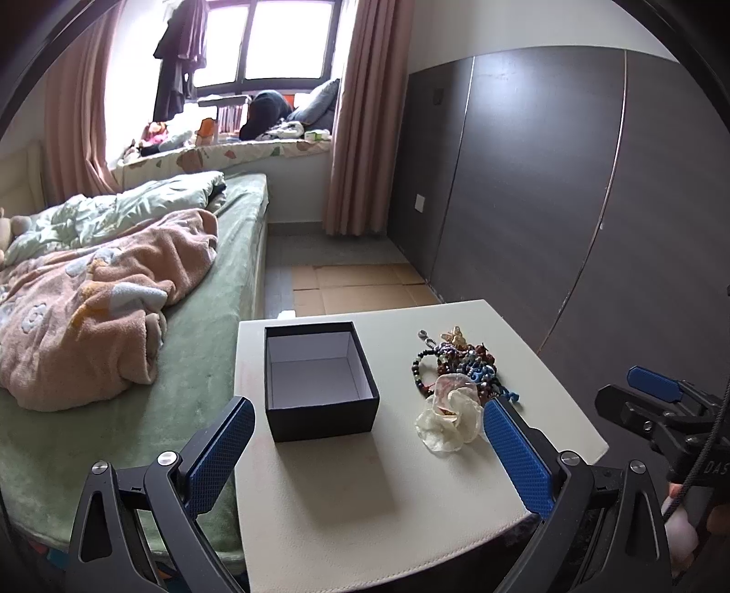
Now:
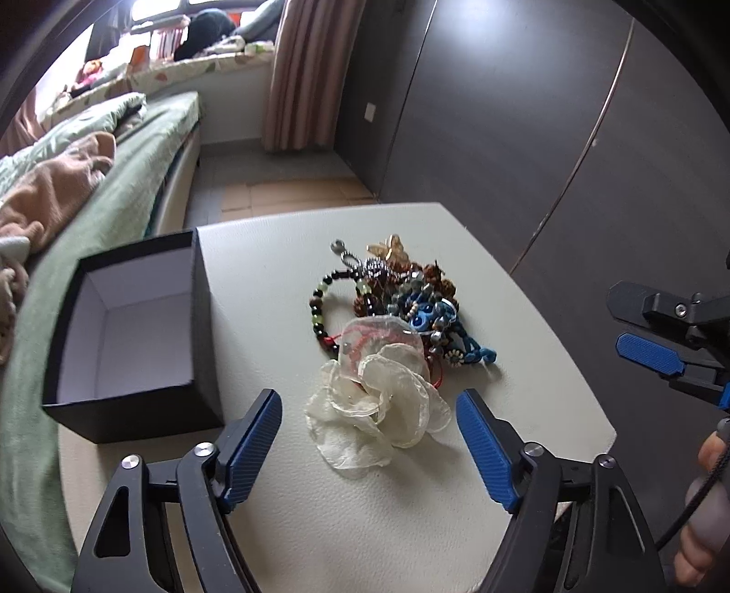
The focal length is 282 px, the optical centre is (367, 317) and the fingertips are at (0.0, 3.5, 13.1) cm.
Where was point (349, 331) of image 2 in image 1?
[439, 382]
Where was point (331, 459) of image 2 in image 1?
[430, 447]
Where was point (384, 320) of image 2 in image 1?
[456, 376]
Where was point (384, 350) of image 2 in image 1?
[458, 390]
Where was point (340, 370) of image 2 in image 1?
[435, 402]
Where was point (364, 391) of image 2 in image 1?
[445, 413]
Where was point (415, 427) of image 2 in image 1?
[473, 431]
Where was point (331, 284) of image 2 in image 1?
[422, 358]
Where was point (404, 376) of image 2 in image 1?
[468, 402]
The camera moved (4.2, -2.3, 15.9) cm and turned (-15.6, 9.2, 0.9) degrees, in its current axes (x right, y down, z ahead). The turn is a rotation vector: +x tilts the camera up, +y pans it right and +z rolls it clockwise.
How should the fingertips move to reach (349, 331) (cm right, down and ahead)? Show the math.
In image 1: (439, 382)
Lens distortion: too large to triangulate
Depth ≈ 17.0 cm
Right of the camera = (x - centre x) × depth / focal length = (349 - 367) × 17.0 / 282 = -1.1 cm
Down from the camera = (y - centre y) × depth / focal length = (331 - 317) × 17.0 / 282 = 0.8 cm
Offset = (right, down, depth) - fingertips = (-1.1, 0.8, 17.0) - (0.0, 3.5, 13.1) = (-1.1, -2.7, 3.9) cm
Would closing now pinch that exact spot? no
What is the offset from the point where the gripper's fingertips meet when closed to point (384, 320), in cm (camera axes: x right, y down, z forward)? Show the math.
In image 1: (456, 376)
Lens distortion: too large to triangulate
Depth ≈ 17.3 cm
Right of the camera = (x - centre x) × depth / focal length = (384 - 367) × 17.3 / 282 = 1.0 cm
Down from the camera = (y - centre y) × depth / focal length = (320 - 317) × 17.3 / 282 = 0.2 cm
Offset = (right, down, depth) - fingertips = (1.0, 0.2, 17.3) - (0.0, 3.5, 13.1) = (1.0, -3.3, 4.2) cm
Would closing now pinch that exact spot? no
